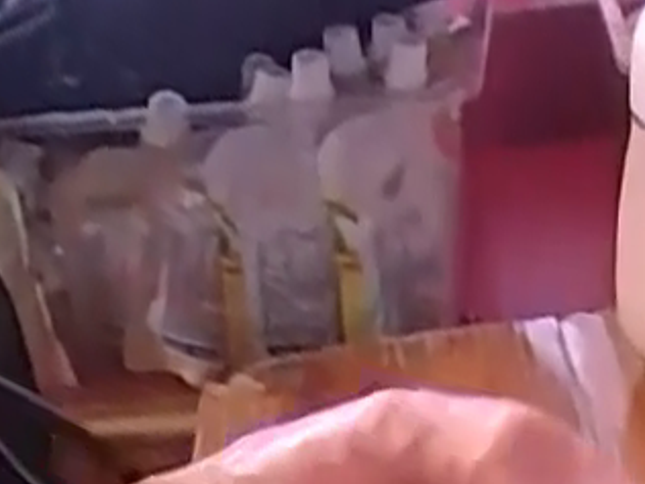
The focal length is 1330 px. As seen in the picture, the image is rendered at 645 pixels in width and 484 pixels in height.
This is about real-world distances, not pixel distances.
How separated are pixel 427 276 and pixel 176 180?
0.114 meters

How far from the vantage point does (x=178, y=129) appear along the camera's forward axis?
22.00 inches

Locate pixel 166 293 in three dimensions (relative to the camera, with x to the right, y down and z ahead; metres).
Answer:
(-0.069, 0.023, 0.599)

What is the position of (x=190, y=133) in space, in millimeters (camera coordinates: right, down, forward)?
(-54, -45, 559)

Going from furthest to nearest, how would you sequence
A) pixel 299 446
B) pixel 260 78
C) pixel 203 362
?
1. pixel 203 362
2. pixel 260 78
3. pixel 299 446

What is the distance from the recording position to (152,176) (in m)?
0.573

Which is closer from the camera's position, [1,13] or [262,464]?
[262,464]

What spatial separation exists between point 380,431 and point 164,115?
12.24 inches

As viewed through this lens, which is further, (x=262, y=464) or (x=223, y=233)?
(x=223, y=233)

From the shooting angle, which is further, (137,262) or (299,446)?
(137,262)

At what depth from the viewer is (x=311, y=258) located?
57.6cm

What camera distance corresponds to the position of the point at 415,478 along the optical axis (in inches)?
10.40

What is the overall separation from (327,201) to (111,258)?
0.108m

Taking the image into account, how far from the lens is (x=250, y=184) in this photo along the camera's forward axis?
0.565 metres

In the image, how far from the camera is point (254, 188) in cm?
56.5

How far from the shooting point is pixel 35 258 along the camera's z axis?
0.621m

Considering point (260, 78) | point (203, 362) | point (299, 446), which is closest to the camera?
point (299, 446)

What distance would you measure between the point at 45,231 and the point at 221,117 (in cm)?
10.3

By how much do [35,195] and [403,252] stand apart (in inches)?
6.53

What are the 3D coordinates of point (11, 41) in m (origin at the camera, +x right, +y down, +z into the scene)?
(-0.138, -0.089, 0.607)

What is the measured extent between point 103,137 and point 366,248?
0.399 feet

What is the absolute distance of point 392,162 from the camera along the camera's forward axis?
580mm

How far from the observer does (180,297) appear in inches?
23.54
